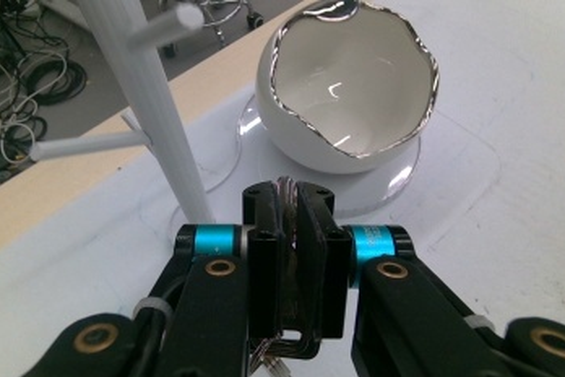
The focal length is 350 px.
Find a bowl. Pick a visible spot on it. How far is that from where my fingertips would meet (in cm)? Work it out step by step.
Where the fingertips would meet: pixel (281, 218), depth ≈ 11.4 cm
Bowl: pixel (346, 85), depth ≈ 31.9 cm
Ahead = object depth - fingertip depth = 31.9 - 11.4 = 20.5 cm
Right of the fingertips ≈ 7.6 cm
Down from the fingertips ≈ -10.7 cm
Straight-line distance = sqrt(ahead^2 + right^2 + down^2) = sqrt(20.5^2 + 7.6^2 + (-10.7)^2) = 24.3 cm
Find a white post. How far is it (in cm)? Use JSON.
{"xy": [116, 20], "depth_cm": 12.0}
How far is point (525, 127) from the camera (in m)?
0.336
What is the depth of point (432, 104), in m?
0.257
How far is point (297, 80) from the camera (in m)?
0.316
